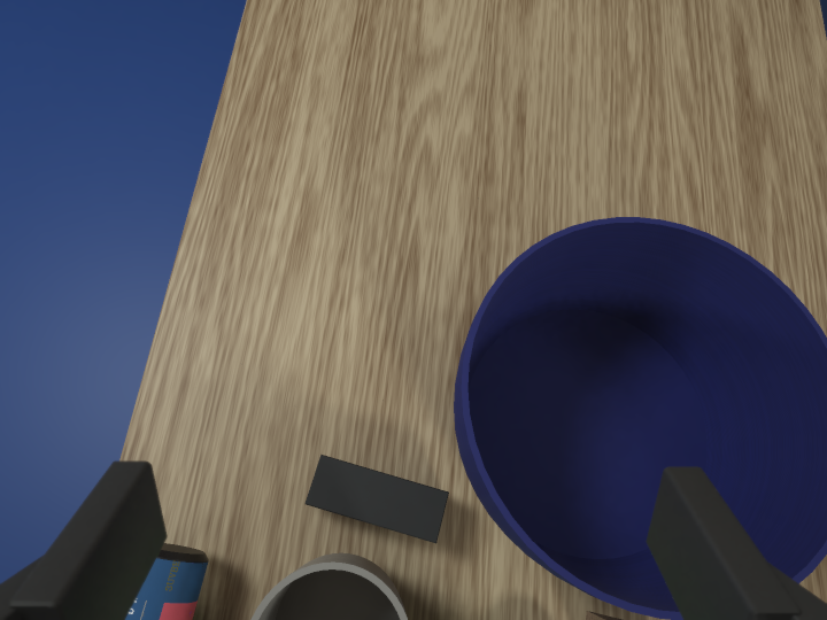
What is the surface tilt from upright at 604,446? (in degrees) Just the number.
90

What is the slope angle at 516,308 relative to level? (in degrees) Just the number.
79

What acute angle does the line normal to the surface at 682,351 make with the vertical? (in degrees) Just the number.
76

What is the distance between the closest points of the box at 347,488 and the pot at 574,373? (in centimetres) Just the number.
1.8

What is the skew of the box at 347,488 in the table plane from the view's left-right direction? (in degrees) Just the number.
16

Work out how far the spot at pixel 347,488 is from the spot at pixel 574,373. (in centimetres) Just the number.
21.4

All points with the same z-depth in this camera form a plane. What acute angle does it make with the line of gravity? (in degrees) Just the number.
70

